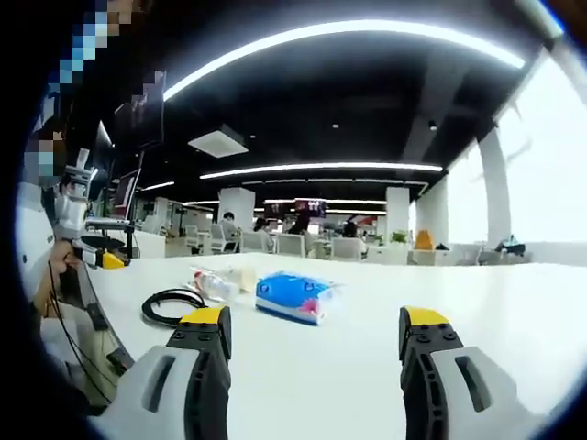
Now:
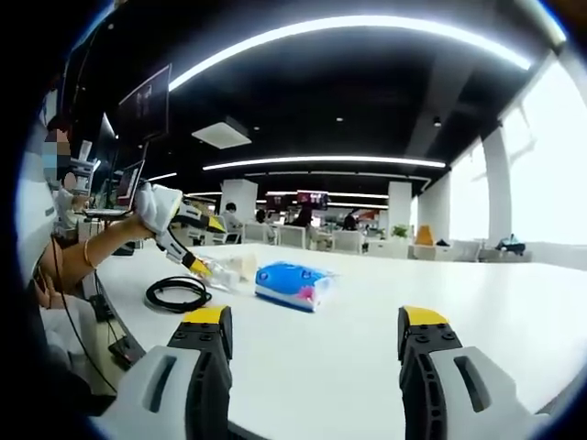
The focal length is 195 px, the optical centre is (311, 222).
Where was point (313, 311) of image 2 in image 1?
[316, 324]
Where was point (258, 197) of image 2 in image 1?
[255, 205]
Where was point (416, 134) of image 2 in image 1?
[412, 138]
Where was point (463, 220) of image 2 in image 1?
[462, 223]
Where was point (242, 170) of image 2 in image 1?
[239, 179]
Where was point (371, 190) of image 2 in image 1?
[368, 196]
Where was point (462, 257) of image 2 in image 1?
[462, 260]
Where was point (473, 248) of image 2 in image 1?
[473, 251]
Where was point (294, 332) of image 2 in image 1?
[297, 345]
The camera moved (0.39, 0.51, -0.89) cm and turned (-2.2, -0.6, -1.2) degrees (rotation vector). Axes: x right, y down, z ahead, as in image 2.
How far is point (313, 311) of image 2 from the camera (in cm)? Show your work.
Match in image 1: (316, 324)
Lens distortion: too large to triangulate
Depth by eye ≈ 33.2 cm
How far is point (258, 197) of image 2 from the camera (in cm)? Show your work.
Match in image 1: (255, 205)
Lens distortion: small
Corrected for the turn = (255, 205) rotated by (2.2, 0.6, 1.2) degrees = (257, 196)
Shift in x = 257 − 258 = -1 px, too small to triangulate
Depth by eye ≈ 575.0 cm
